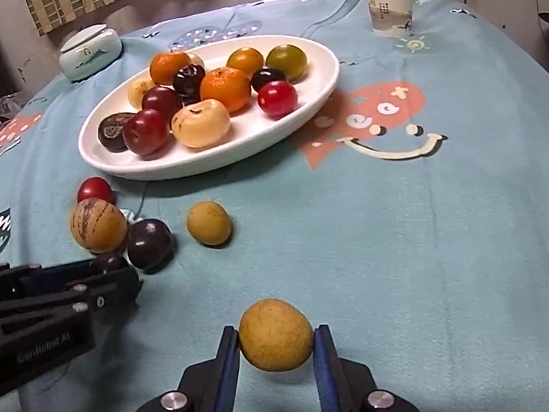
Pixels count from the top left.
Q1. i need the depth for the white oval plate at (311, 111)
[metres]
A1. Maybe 0.23 m.

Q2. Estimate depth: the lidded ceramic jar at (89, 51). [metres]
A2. Somewhere near 0.49 m.

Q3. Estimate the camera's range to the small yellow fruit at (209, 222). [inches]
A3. 8 in from the camera.

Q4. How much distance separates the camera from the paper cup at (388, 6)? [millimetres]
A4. Looks like 333 mm.

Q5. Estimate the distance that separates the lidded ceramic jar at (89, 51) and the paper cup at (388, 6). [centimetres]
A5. That's roughly 53 cm.

